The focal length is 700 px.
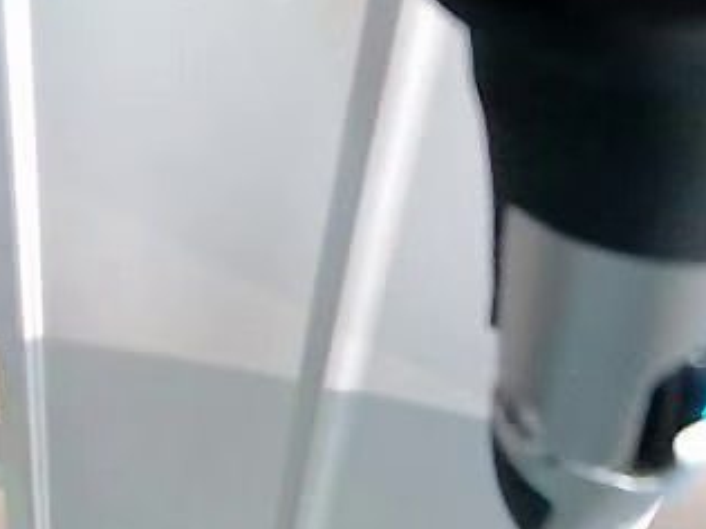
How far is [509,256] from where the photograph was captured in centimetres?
7.1

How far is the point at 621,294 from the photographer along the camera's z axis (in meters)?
0.06

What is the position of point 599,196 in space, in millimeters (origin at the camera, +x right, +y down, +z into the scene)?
(20, -6, 59)

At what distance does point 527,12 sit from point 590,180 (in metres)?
0.01

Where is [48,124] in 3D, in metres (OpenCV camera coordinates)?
(-0.094, -0.043, 0.205)

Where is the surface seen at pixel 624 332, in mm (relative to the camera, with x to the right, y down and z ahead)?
(24, 6, 67)

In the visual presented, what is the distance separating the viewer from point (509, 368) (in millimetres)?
78

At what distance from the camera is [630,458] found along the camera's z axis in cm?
7.7

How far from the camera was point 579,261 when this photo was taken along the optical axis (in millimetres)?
64

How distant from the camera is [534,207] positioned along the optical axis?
65 mm

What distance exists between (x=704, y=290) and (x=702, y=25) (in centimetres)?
2.4

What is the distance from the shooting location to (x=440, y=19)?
0.505 feet

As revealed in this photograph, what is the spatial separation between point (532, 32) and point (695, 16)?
1.0 centimetres

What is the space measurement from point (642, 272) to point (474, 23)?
2.5 cm

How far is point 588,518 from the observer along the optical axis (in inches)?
3.34

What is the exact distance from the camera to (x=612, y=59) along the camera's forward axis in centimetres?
5.2
